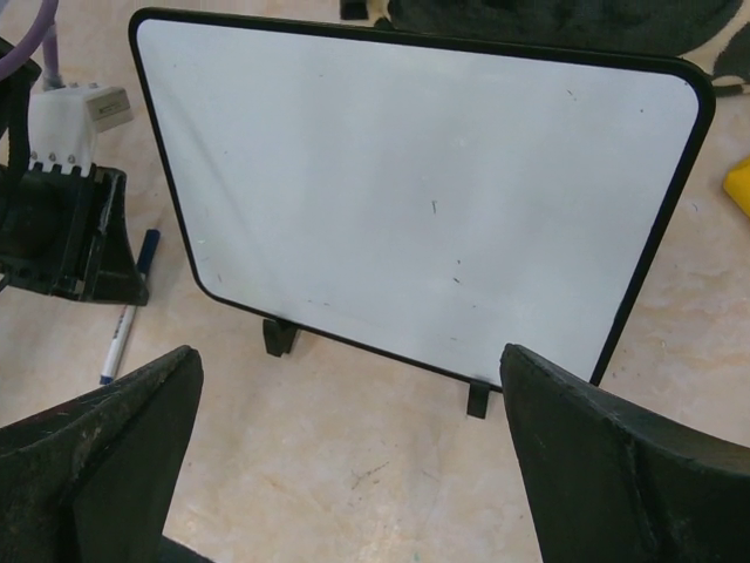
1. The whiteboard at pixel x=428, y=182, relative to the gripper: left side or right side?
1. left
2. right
2
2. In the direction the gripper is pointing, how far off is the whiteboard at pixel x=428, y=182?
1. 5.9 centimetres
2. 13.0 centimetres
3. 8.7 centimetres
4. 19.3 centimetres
2
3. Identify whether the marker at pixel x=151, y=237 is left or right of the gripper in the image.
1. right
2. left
2
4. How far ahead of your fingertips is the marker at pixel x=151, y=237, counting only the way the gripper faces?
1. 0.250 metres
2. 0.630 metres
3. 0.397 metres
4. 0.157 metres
1
